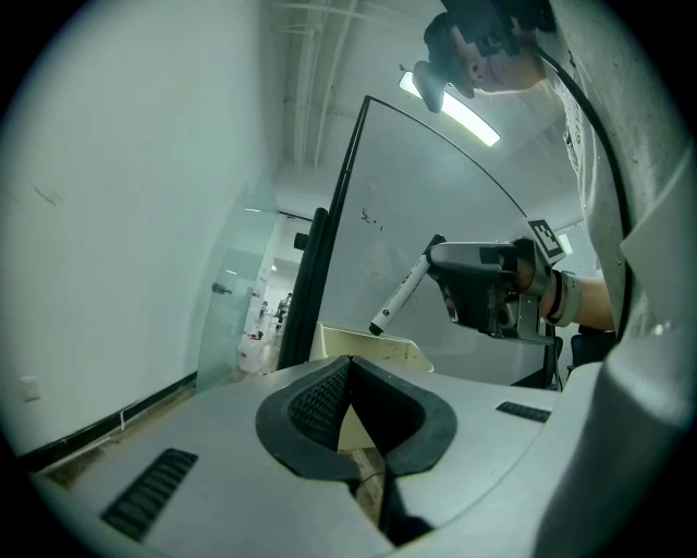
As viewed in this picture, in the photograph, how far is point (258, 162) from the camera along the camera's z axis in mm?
1772

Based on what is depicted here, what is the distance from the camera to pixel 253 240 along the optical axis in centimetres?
206.2

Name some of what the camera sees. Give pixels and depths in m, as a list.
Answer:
- white tray (382, 346): 0.188 m

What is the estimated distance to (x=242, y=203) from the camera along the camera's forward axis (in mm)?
1666

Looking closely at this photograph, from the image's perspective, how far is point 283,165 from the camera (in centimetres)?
267.7

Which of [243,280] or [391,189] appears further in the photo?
[243,280]

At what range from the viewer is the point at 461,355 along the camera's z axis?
29.7 centimetres

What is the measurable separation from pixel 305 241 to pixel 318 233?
0.90 inches

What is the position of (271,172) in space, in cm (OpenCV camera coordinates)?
(-123.8, -168.5, 222.5)

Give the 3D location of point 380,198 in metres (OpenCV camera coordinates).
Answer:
(0.063, -0.159, 0.308)

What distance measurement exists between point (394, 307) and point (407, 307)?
0.390 feet

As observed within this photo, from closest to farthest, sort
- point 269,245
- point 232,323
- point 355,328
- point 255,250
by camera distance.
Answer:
point 355,328 < point 232,323 < point 255,250 < point 269,245

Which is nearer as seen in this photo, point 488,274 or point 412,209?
point 488,274

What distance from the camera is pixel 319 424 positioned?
0.227 ft

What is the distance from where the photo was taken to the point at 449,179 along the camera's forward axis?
43.0 cm

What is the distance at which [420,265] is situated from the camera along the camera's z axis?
17.5 centimetres

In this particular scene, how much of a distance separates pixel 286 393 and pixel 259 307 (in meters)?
2.766

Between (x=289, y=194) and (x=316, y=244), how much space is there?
2955mm
